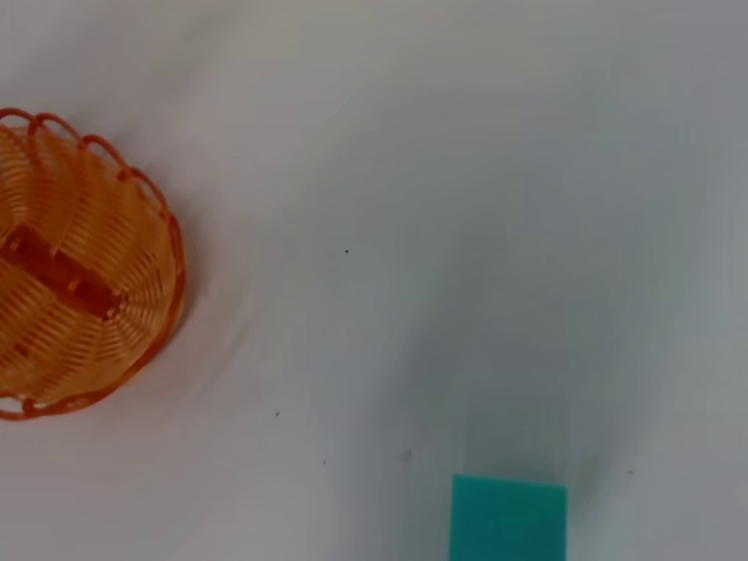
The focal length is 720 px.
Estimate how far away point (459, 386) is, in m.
0.324
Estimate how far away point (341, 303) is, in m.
0.336
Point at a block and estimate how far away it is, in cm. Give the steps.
Pixel: (510, 519)
Endpoints: (450, 517), (567, 517)
Apparent span = 567 − 450 = 117 px
True span ≈ 4.3 cm
Depth = focal length × true span / apparent span = 720 × 4.3 / 117 = 26.5 cm
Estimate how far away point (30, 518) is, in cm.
34.5
